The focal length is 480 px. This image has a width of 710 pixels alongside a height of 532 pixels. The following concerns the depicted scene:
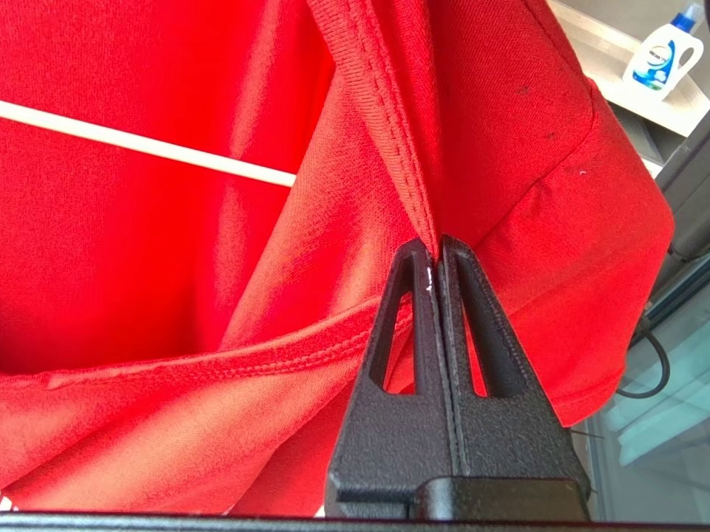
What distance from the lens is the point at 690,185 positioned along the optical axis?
312 mm

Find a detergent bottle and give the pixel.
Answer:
(662, 55)

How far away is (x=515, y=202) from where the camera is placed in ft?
0.501

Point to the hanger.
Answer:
(100, 136)

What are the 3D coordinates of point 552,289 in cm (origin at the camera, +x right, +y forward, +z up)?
(7.2, 17.0, -0.9)

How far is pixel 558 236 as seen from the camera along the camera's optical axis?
15.6cm

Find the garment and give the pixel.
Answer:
(403, 171)

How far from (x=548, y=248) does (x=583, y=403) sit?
94 mm

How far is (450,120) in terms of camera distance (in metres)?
0.140

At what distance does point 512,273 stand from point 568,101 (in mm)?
57

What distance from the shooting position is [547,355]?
196 millimetres

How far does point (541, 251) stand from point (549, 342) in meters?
0.051

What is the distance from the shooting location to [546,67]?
0.133 metres

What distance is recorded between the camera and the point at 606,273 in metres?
0.172

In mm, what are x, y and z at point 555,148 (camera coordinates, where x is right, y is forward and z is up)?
(61, 144, 36)

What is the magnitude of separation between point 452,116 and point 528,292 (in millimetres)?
68

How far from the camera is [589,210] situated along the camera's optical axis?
15.4cm
